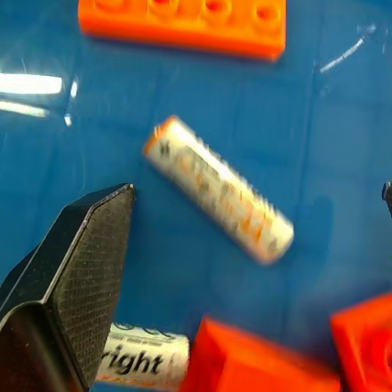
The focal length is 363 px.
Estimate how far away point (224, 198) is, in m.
0.103
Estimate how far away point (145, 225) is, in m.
0.105
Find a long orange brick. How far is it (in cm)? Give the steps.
Pixel: (184, 3)
Opposite edges: (78, 8), (285, 8)
Apparent size = 285 - 78 = 207 px
True size ≈ 6.2 cm
Distance = focal length * true size / apparent size = 363 * 6.2 / 207 = 10.9 cm
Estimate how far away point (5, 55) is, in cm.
10.6
